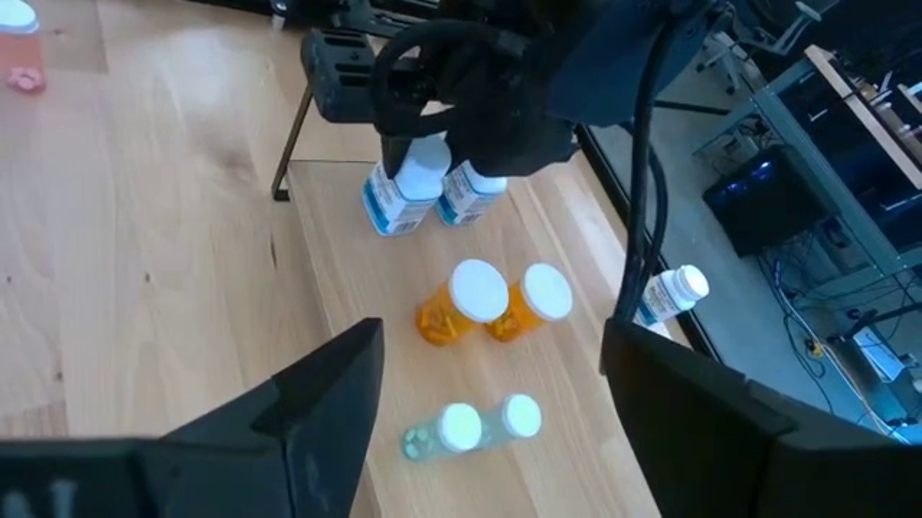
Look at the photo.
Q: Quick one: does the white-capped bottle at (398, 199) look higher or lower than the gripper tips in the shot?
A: Higher
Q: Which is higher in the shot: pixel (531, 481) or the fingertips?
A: The fingertips
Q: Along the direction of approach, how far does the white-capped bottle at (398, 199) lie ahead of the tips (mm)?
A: 246 mm
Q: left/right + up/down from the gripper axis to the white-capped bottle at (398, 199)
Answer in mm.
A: Left 56 mm / down 27 mm
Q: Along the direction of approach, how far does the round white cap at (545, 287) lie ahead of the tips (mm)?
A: 226 mm
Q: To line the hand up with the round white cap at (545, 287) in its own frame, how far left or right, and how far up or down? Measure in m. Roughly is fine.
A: Right 0.05 m / down 0.09 m
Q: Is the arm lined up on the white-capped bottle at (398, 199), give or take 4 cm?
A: No
